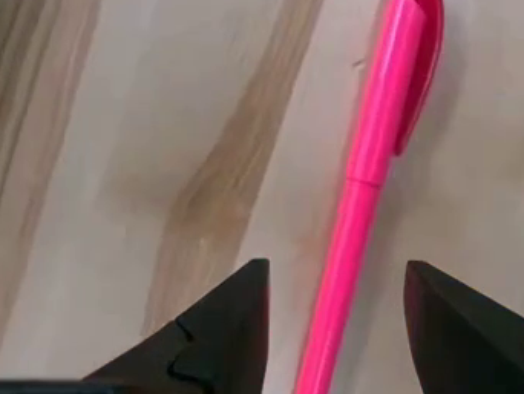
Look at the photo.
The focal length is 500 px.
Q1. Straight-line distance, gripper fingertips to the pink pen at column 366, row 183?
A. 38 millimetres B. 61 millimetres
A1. A.

